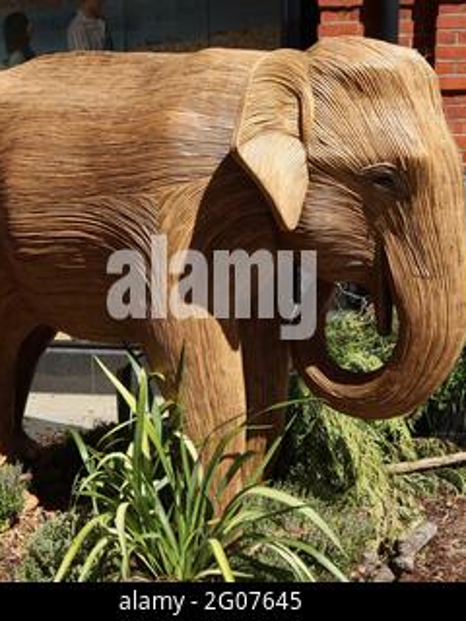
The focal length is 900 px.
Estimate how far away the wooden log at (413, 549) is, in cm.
355.9
